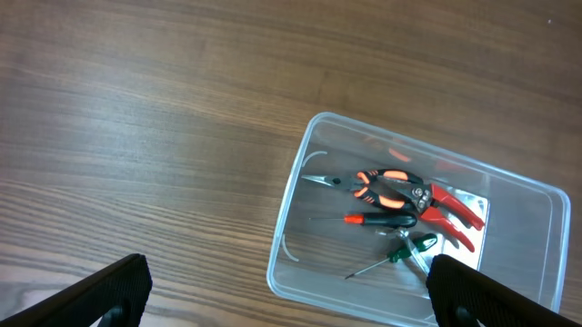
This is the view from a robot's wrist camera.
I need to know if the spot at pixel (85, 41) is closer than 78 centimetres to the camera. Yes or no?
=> Yes
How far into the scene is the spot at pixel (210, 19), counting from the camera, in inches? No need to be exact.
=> Around 15 inches
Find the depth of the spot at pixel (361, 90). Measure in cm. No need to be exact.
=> Around 41 centimetres
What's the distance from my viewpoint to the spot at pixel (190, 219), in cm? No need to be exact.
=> Around 36 centimetres
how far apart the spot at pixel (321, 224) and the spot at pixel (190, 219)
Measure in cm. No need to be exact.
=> Around 16 centimetres
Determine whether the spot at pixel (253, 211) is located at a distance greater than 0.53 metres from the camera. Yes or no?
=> No
